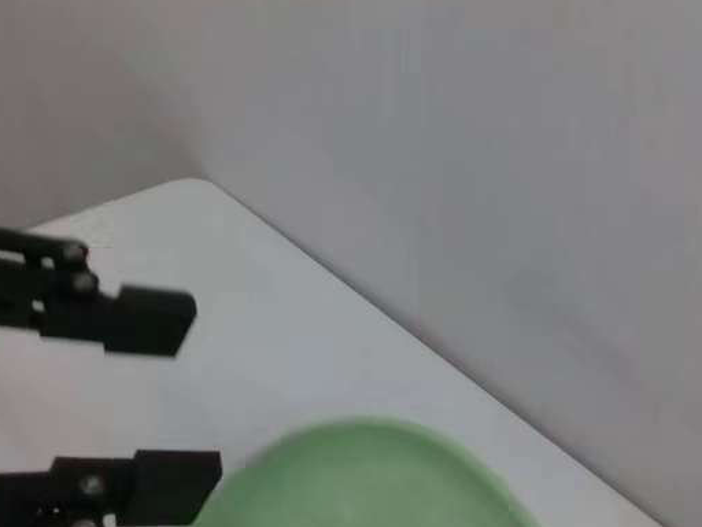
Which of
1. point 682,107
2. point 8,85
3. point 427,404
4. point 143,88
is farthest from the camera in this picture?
point 8,85

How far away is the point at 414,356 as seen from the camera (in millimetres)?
528

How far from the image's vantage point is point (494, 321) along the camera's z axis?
0.480 meters

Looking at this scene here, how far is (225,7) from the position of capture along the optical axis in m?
0.555

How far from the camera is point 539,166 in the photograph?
0.402 meters

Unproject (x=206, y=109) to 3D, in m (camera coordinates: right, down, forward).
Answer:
(-0.110, -0.117, 0.639)

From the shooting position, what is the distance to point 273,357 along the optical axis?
52.3cm

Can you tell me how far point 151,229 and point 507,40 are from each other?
0.339 m

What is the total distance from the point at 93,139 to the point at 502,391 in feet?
1.747

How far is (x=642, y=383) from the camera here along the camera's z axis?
1.347ft

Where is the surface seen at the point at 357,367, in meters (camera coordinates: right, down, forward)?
(0.004, 0.065, 0.518)

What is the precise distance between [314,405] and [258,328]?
7.7 centimetres

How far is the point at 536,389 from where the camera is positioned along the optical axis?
0.477m

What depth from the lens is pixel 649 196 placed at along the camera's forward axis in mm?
360

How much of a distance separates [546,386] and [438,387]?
7.0cm

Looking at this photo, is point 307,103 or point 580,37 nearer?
point 580,37

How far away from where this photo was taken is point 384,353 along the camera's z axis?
0.529m

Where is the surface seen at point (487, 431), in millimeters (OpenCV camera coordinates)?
(79, 98, 480)

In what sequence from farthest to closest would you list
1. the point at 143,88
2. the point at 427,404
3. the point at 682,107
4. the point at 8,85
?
the point at 8,85, the point at 143,88, the point at 427,404, the point at 682,107

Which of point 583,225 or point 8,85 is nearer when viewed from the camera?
point 583,225

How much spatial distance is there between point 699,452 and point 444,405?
0.148 m

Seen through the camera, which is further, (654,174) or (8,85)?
(8,85)

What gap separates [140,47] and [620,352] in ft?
1.501
